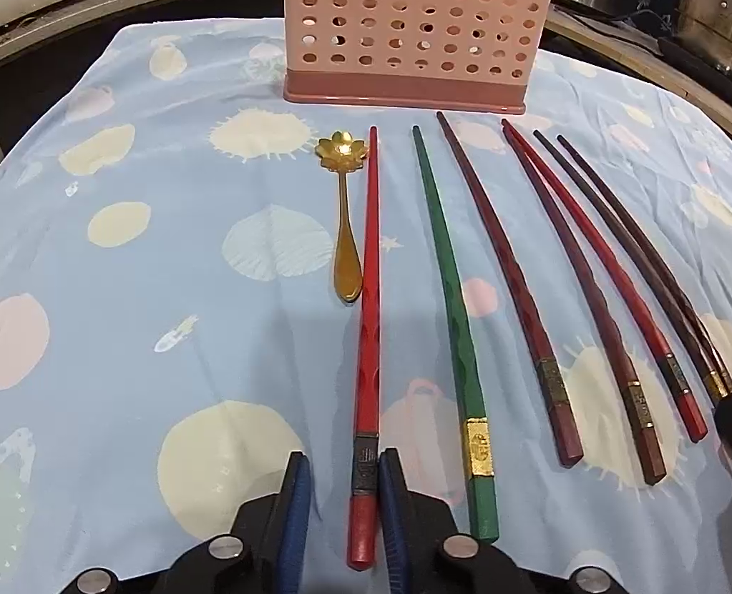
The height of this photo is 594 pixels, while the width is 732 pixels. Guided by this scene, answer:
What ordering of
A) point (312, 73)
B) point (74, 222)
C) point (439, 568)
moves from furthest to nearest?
point (312, 73) → point (74, 222) → point (439, 568)

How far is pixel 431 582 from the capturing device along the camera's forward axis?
0.067 metres

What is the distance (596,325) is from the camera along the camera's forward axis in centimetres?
17.0

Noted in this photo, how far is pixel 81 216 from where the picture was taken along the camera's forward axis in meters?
0.189

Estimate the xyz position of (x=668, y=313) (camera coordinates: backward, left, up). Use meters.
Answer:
(-0.182, -0.151, -0.003)

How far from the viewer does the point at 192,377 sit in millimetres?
139

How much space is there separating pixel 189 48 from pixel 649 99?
0.478 meters

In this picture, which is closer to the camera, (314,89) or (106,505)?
(106,505)

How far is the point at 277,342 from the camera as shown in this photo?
0.153m

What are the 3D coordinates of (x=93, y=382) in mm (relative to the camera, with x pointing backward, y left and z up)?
(-132, 96, -28)

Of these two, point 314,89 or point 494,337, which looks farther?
point 314,89

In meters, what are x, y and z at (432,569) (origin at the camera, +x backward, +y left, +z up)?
(-0.070, -0.013, -0.050)

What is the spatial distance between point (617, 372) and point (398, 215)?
120 millimetres

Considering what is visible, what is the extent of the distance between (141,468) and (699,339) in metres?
0.245

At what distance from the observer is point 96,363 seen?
138 millimetres

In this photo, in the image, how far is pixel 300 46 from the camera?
26.2cm

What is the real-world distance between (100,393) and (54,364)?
2.7 cm

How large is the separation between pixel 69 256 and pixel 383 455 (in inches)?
6.50

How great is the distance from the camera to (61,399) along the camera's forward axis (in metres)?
0.126

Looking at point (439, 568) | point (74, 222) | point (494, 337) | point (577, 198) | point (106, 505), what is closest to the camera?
point (439, 568)

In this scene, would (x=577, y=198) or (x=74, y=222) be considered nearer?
(x=74, y=222)

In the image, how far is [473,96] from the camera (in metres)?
0.297

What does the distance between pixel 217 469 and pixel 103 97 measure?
326mm
